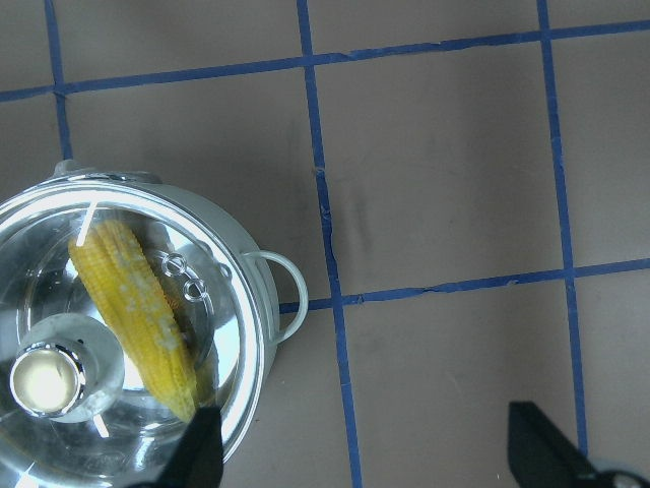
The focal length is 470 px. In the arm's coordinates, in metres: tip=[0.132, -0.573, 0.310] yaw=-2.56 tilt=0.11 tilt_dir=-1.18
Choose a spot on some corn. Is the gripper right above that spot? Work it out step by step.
Corn: pixel (125, 290)
Where the gripper would land: (334, 306)
Gap right in the picture: about -0.166 m
Gap up in the picture: about 0.028 m
Picture right, in the arm's axes = (cos(yaw), sin(yaw)) = (cos(-2.56), sin(-2.56)) = (-0.836, -0.549)
Picture up, in the arm's axes = (-sin(yaw), cos(yaw)) = (0.549, -0.836)
Move = gap right * picture right + gap up * picture up = -0.166 * (-0.836, -0.549) + 0.028 * (0.549, -0.836) = (0.154, 0.068) m
New position = tip + move = (0.132, -0.573) + (0.154, 0.068) = (0.286, -0.505) m
Distance to move = sqrt(0.154^2 + 0.068^2) = 0.168 m
Lined up (within 0.02 m)? 0.168 >= 0.02, so no
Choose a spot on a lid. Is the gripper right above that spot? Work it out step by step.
Lid: pixel (105, 253)
Where the gripper would land: (334, 306)
Gap right in the picture: about -0.181 m
Gap up in the picture: about 0.057 m
Picture right, in the arm's axes = (cos(yaw), sin(yaw)) = (cos(-2.56), sin(-2.56)) = (-0.836, -0.549)
Picture up, in the arm's axes = (-sin(yaw), cos(yaw)) = (0.549, -0.836)
Move = gap right * picture right + gap up * picture up = -0.181 * (-0.836, -0.549) + 0.057 * (0.549, -0.836) = (0.183, 0.052) m
New position = tip + move = (0.132, -0.573) + (0.183, 0.052) = (0.315, -0.521) m
Distance to move = sqrt(0.183^2 + 0.052^2) = 0.190 m
Lined up (within 0.02 m)? 0.190 >= 0.02, so no
